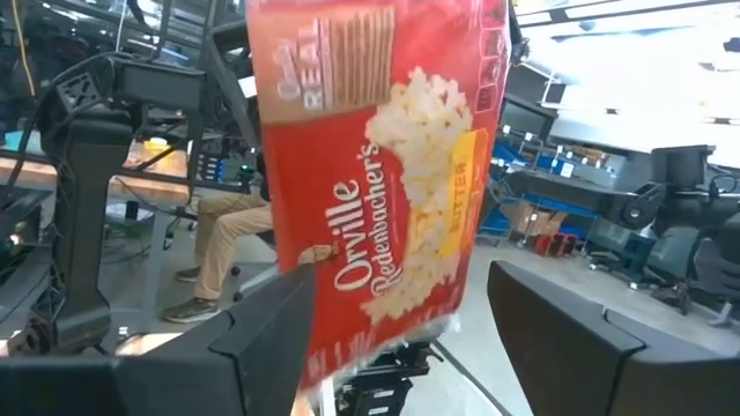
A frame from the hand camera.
remaining TCP advance to the popcorn bag at x=382, y=173? Answer: Looks like 19 mm.
Which way should you move, and how far in each direction, so you point directly at the popcorn bag at x=382, y=173? Answer: That's 7 mm left and 26 mm up.
